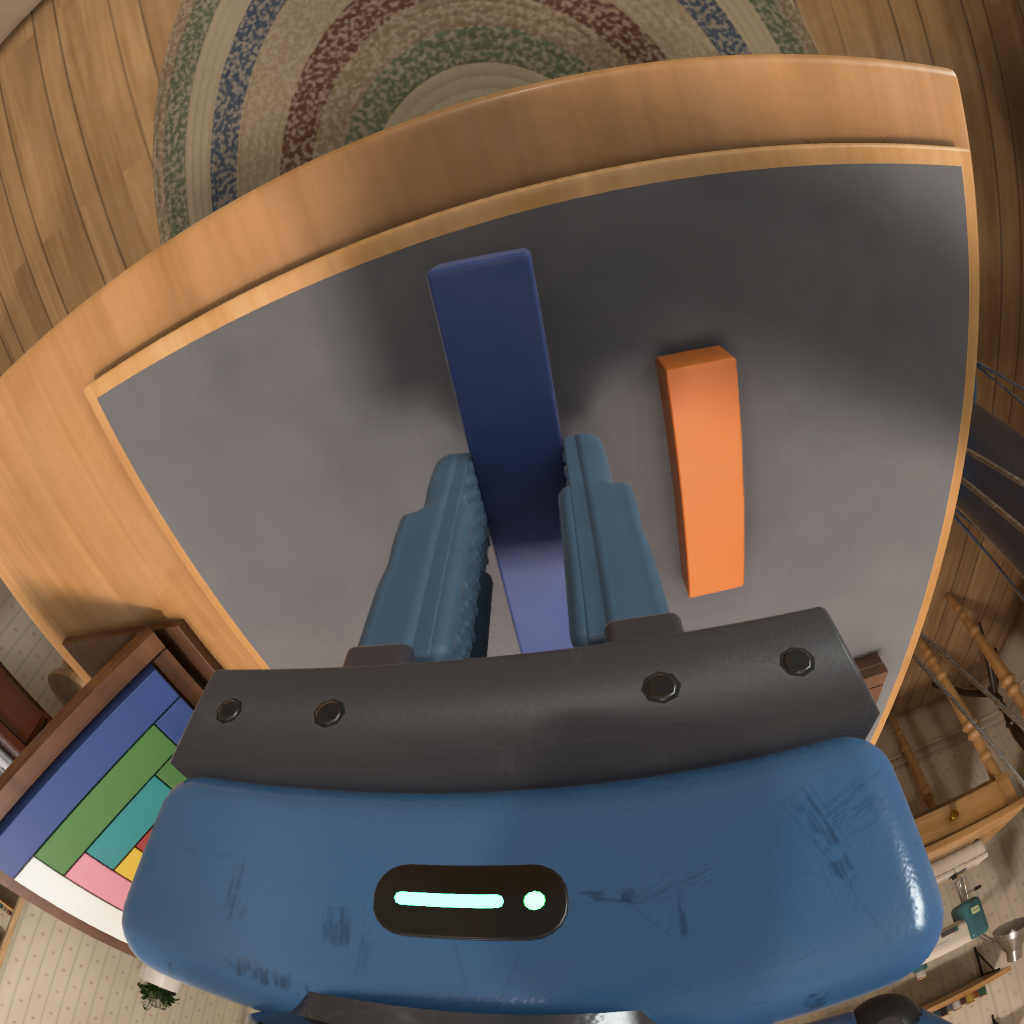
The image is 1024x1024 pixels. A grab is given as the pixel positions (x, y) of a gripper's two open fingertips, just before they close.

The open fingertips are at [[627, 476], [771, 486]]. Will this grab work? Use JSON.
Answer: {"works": true}

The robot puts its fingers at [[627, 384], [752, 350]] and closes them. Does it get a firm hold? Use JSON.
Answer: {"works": false, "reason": "off_balance"}

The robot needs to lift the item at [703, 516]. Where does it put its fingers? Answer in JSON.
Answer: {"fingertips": [[644, 489], [758, 465]]}

